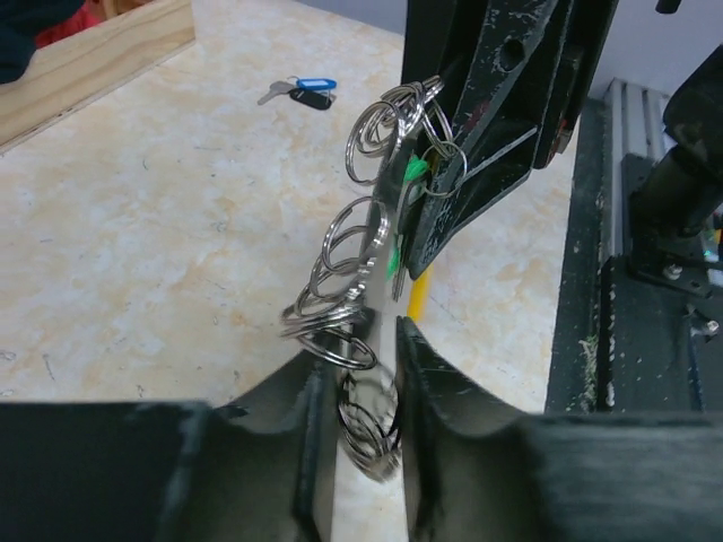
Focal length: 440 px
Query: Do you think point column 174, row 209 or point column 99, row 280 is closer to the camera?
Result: Point column 99, row 280 is nearer.
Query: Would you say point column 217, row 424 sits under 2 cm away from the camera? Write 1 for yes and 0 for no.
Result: 0
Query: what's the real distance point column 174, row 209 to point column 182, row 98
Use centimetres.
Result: approx 16.4 cm
